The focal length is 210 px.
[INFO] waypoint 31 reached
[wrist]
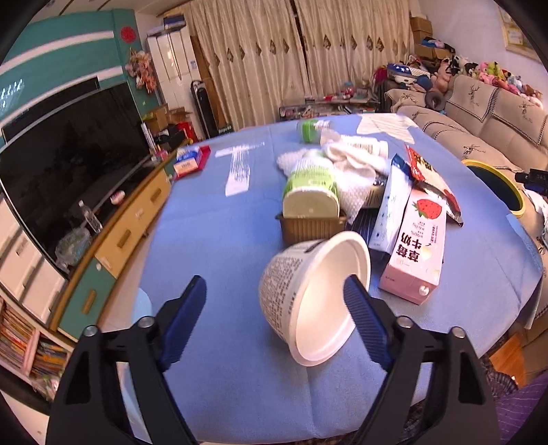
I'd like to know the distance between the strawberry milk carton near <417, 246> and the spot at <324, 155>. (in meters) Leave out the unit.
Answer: 0.167
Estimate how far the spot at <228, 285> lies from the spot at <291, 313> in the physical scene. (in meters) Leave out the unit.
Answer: 0.122
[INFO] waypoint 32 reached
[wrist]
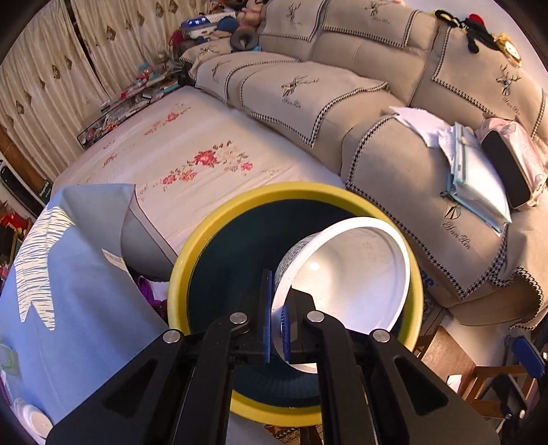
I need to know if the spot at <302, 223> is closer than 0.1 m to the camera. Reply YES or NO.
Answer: NO.
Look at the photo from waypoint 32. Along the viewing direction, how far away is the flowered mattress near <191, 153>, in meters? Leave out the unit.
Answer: 1.025
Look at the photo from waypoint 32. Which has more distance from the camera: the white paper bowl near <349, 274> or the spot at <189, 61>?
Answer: spot at <189, 61>
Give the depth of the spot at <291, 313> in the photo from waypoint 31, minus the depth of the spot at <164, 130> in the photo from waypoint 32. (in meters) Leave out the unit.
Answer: -1.118
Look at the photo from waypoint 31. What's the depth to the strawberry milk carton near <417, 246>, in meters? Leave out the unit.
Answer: 0.157
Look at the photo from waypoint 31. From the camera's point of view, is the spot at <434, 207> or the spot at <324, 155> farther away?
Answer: spot at <324, 155>
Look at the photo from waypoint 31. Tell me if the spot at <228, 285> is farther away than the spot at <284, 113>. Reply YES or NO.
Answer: NO.
